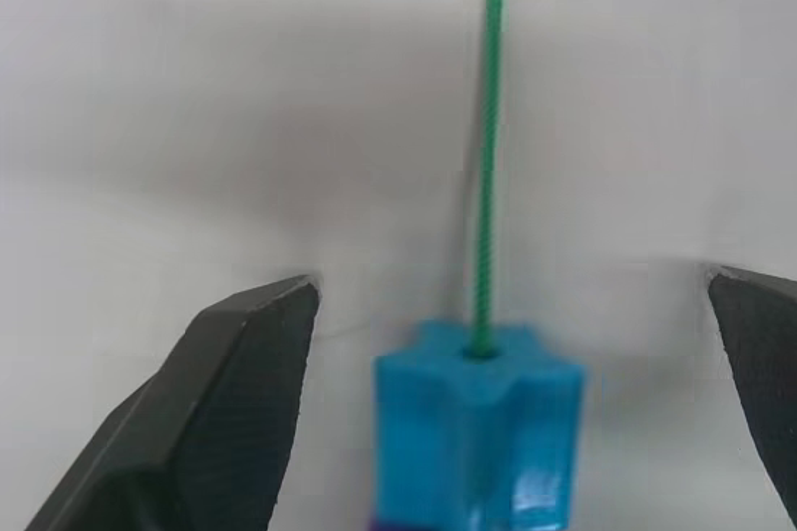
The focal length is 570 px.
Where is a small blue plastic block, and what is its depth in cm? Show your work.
Position in the image: (478, 436)
Edges: (378, 443), (573, 456)
Size in the image = √((573 - 378)² + (456 - 443)²) = 195 px
Actual size ≈ 3.0 cm
Distance = focal length × actual size / size in the image = 570 × 3.0 / 195 = 8.8 cm
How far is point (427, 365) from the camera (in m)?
0.087
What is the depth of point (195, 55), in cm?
9.4
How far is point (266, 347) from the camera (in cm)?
7.8
